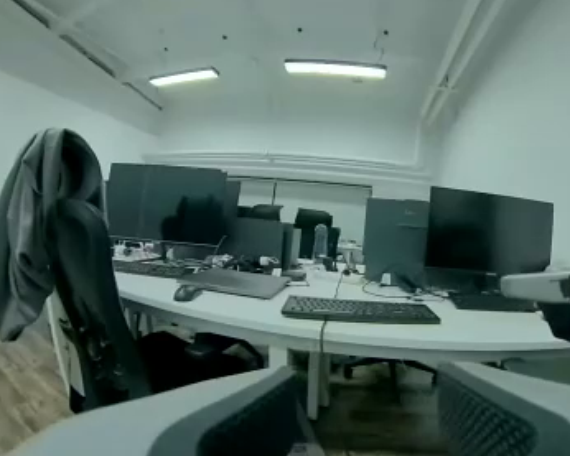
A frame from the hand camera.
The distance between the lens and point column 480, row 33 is 158 cm.
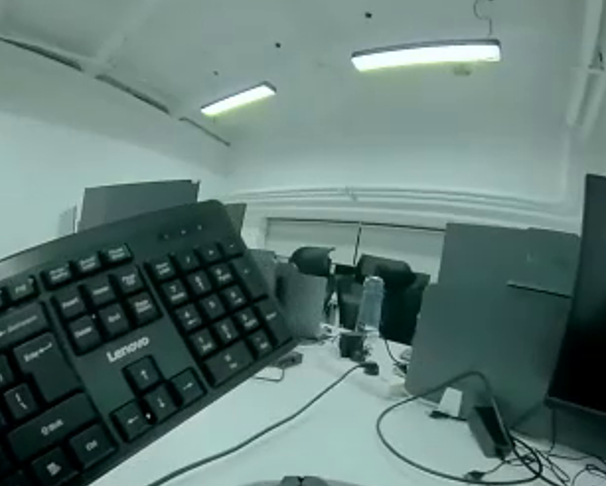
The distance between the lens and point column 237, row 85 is 394 cm.
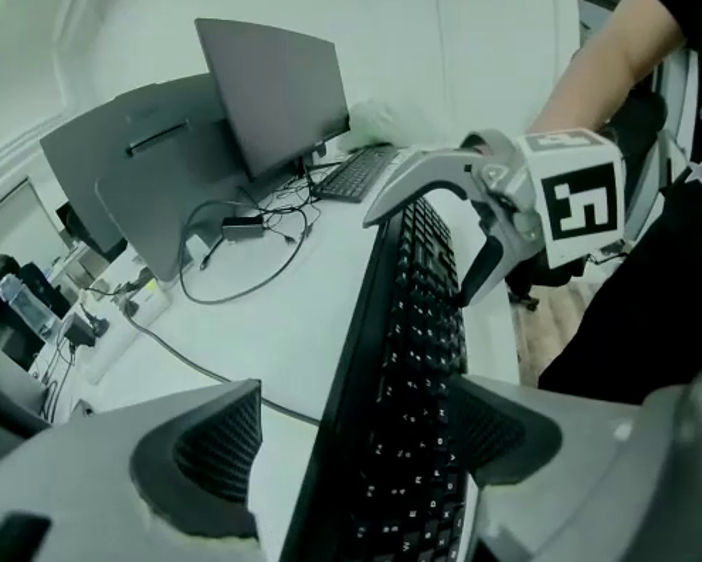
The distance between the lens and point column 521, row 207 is 12 cm.
